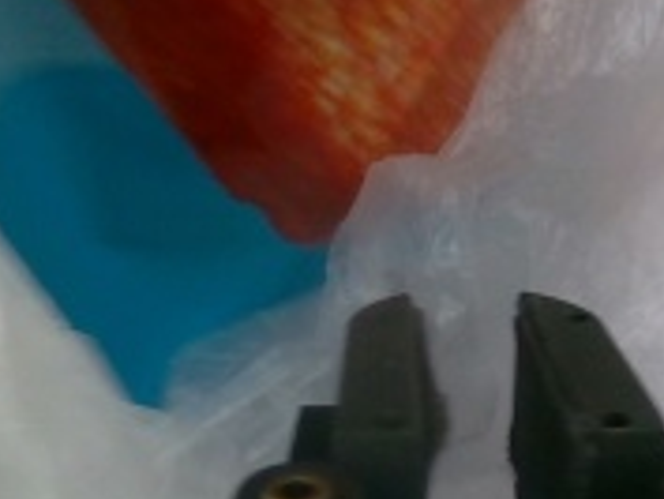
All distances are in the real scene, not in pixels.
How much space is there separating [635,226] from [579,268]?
14 mm

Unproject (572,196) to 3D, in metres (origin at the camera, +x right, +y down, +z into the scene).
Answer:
(0.039, -0.008, 0.131)

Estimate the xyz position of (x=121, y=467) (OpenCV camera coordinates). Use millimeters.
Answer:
(-31, 32, 121)

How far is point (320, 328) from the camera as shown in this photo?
0.12m

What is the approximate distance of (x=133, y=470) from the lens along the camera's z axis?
12.0cm

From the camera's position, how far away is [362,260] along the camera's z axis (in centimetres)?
11.9

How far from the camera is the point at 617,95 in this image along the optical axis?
14.2 centimetres

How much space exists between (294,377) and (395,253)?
0.02 m

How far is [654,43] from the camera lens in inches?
5.92

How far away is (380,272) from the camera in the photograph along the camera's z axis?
11.8 cm

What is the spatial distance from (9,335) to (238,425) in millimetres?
45

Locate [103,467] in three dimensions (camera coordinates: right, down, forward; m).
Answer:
(-0.034, 0.033, 0.122)

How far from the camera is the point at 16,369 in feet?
0.43

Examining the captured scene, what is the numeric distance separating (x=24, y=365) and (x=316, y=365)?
49mm

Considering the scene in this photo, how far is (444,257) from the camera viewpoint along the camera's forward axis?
0.12 metres

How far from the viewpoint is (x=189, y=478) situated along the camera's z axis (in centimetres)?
11.7
